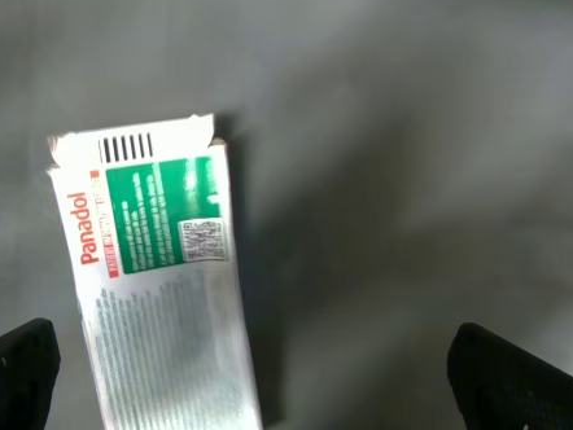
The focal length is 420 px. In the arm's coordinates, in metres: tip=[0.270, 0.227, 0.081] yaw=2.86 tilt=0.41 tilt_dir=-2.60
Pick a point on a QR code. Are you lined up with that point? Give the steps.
QR code: pixel (200, 231)
Spot straight below the gripper: (205, 277)
Gap right in the image ≈ -0.002 m
Gap up in the image ≈ 0.016 m
Image right, in the arm's axes = (cos(yaw), sin(yaw)) = (cos(2.86), sin(2.86)) = (-0.961, 0.278)
Image up, in the arm's axes = (-sin(yaw), cos(yaw)) = (-0.278, -0.961)
Move = gap right · image right + gap up · image up = -0.002 · (-0.961, 0.278) + 0.016 · (-0.278, -0.961) = (-0.003, -0.016) m
Target = tip + move = (0.270, 0.227) + (-0.003, -0.016) = (0.267, 0.211) m
Distance to move = √((-0.003)² + (-0.016)²) = 0.016 m
Lined up (within 0.02 m)? 0.016 < 0.02, so yes
